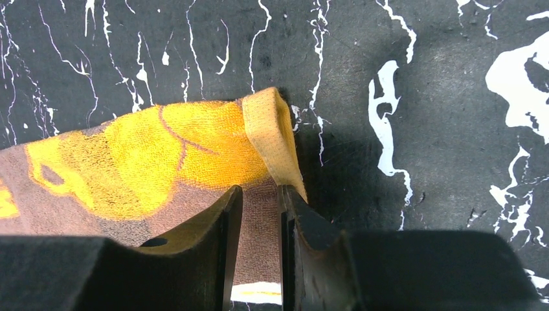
How far forward along the approach axis does the towel seen at (113, 181) sit relative to the gripper's fingertips? Report lengths in meters. Just the number.
0.029

Would the gripper have to move left or right to meet the towel seen at (113, 181)?
left

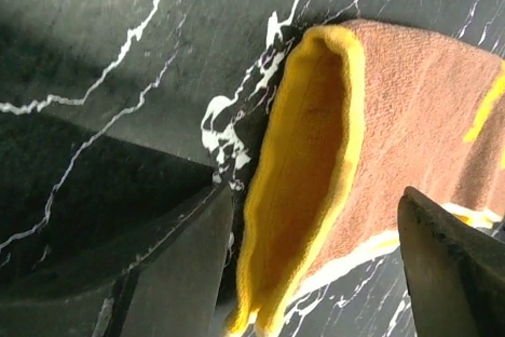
How far forward along the approach axis does the towel seen at (407, 110) sit relative to the gripper's fingertips? Report lengths in meters. Just the number.
0.067

Would the gripper have to move left or right to meet the towel seen at (407, 110)?
right

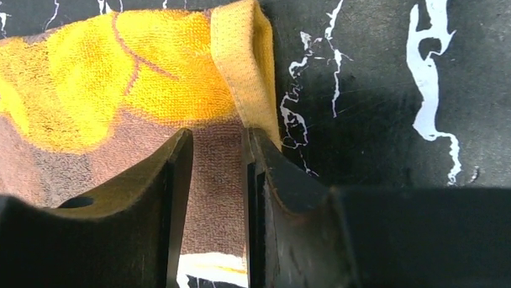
How far forward along the approach axis does the towel seen at (22, 116) sit relative to the gripper's fingertips? Report lengths in meters. Just the number.
0.050

Would the gripper have to move left or right to meet the towel seen at (22, 116)?
left

